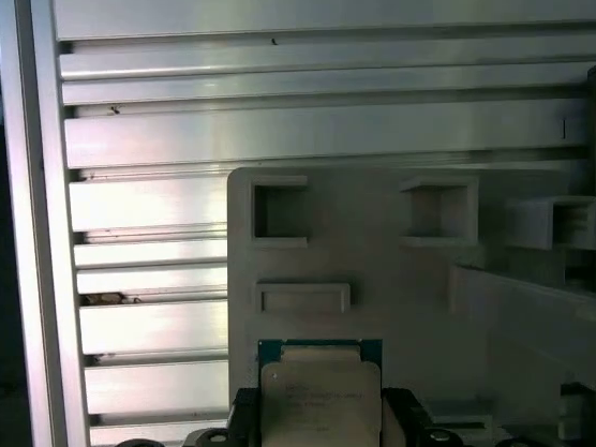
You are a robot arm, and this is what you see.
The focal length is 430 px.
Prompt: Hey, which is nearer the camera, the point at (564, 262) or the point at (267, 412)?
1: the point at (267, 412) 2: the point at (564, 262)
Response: 1

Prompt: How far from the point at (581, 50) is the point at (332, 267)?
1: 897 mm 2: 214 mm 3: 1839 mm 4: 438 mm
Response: 2

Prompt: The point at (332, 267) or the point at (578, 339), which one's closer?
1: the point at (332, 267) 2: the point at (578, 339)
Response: 2

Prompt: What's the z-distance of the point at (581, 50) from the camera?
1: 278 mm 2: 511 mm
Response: 1

